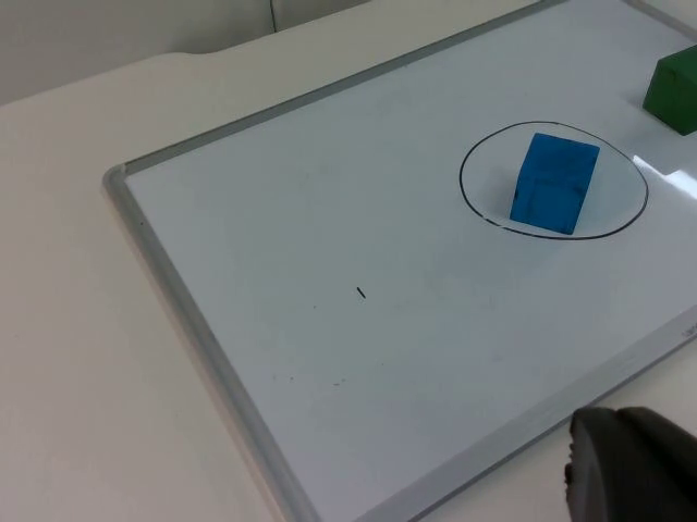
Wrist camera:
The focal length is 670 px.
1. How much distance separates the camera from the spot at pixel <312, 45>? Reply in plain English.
Relative to the camera, the spot at pixel <312, 45> sits at a depth of 71.0 centimetres.
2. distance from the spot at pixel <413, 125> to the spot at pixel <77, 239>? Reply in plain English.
Measured in 3D, the distance from the spot at pixel <413, 125> to the spot at pixel <77, 239> is 30.3 centimetres.
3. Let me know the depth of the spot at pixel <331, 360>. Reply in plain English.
In this image, the depth of the spot at pixel <331, 360> is roughly 44.8 centimetres.
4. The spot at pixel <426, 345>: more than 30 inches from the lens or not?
No
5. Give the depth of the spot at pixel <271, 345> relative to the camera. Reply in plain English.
From the viewpoint of this photo, the spot at pixel <271, 345> is 45.9 centimetres away.
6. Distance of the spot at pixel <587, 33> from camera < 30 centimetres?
No
